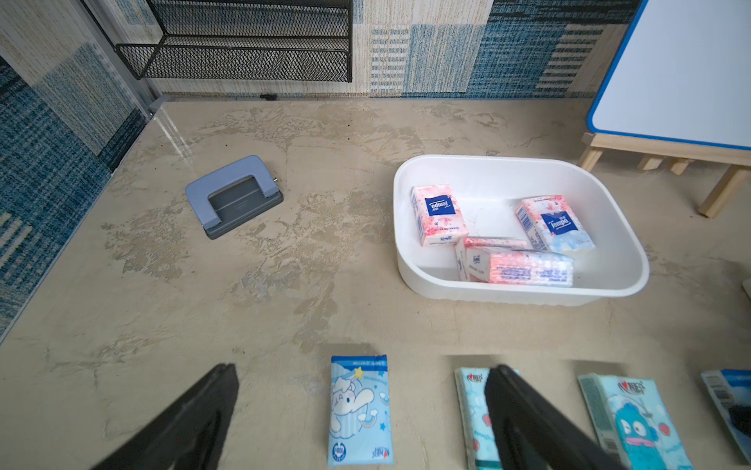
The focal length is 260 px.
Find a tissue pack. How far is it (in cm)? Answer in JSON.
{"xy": [442, 227], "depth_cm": 30.4}
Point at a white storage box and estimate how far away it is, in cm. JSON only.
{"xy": [491, 181], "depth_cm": 34.0}
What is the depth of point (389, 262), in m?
0.316
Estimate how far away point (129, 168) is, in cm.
39.6
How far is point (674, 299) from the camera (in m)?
0.294
